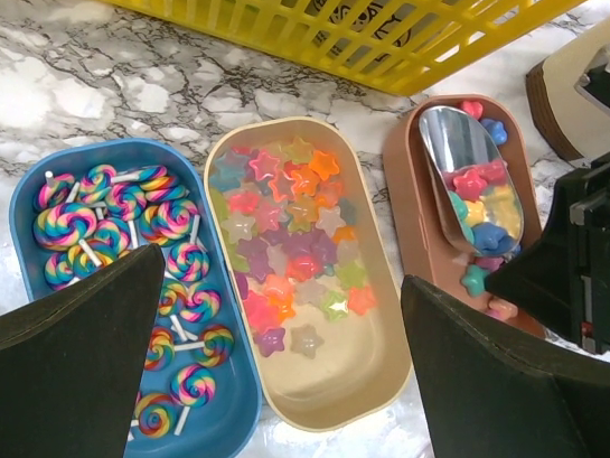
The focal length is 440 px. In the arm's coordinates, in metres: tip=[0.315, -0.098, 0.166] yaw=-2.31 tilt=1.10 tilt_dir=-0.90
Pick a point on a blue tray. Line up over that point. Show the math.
Blue tray: pixel (219, 428)
Going straight down, the gripper lands at: (231, 302)
Error right in the picture ≈ -0.001 m
Error up in the picture ≈ -0.075 m
Picture right, in the arm's axes = (cos(yaw), sin(yaw)) = (cos(-2.31), sin(-2.31)) = (-0.674, -0.739)
Picture up, in the arm's axes = (-sin(yaw), cos(yaw)) = (0.739, -0.674)
Move = error right · picture right + error up · picture up = -0.001 · (-0.674, -0.739) + (-0.075) · (0.739, -0.674) = (-0.055, 0.051) m
Target = tip + move = (0.315, -0.098) + (-0.055, 0.051) = (0.260, -0.047) m
Length of the move = √((-0.055)² + 0.051²) = 0.075 m
Lined up already (within 0.02 m)? 0.075 ≥ 0.02, so no
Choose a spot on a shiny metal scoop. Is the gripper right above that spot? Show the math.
Shiny metal scoop: pixel (476, 194)
Going straight down, the gripper lands at: (231, 302)
Error right in the picture ≈ 0.181 m
Error up in the picture ≈ 0.082 m
Picture right, in the arm's axes = (cos(yaw), sin(yaw)) = (cos(-2.31), sin(-2.31)) = (-0.674, -0.739)
Picture up, in the arm's axes = (-sin(yaw), cos(yaw)) = (0.739, -0.674)
Move = error right · picture right + error up · picture up = 0.181 · (-0.674, -0.739) + 0.082 · (0.739, -0.674) = (-0.061, -0.189) m
Target = tip + move = (0.315, -0.098) + (-0.061, -0.189) = (0.254, -0.287) m
Length of the move = √((-0.061)² + (-0.189)²) = 0.199 m
Lined up (within 0.02 m)? 0.199 ≥ 0.02, so no
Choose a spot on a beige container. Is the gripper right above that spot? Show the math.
Beige container: pixel (356, 375)
Going straight down, the gripper lands at: (231, 302)
Error right in the picture ≈ 0.093 m
Error up in the picture ≈ -0.047 m
Picture right, in the arm's axes = (cos(yaw), sin(yaw)) = (cos(-2.31), sin(-2.31)) = (-0.674, -0.739)
Picture up, in the arm's axes = (-sin(yaw), cos(yaw)) = (0.739, -0.674)
Move = error right · picture right + error up · picture up = 0.093 · (-0.674, -0.739) + (-0.047) · (0.739, -0.674) = (-0.097, -0.037) m
Target = tip + move = (0.315, -0.098) + (-0.097, -0.037) = (0.218, -0.135) m
Length of the move = √((-0.097)² + (-0.037)²) = 0.104 m
Lined up (within 0.02 m)? 0.104 ≥ 0.02, so no
